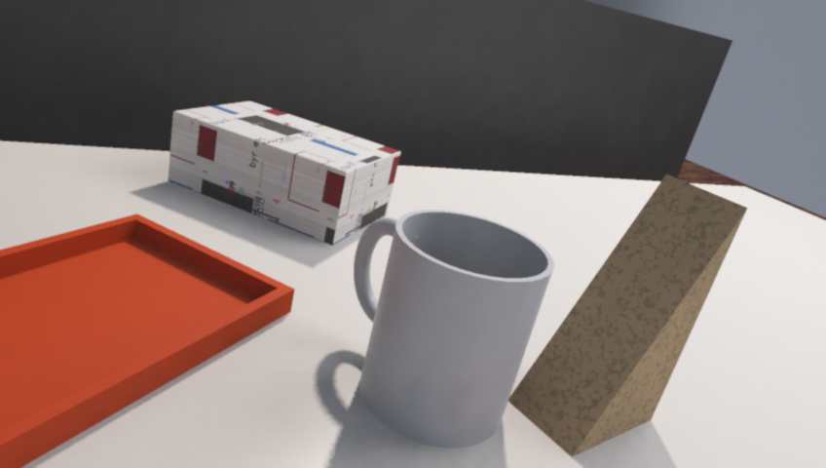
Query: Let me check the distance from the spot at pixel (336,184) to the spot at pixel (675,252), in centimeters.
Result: 24.4
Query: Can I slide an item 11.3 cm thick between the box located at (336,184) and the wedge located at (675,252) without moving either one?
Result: yep
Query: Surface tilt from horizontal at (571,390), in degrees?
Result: 61
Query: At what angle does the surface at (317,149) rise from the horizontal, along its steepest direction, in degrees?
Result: 0
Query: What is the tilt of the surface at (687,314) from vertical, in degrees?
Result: 0
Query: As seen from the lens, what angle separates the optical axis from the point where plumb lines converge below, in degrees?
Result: 68
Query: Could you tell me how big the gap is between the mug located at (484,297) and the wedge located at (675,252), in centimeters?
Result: 0.6
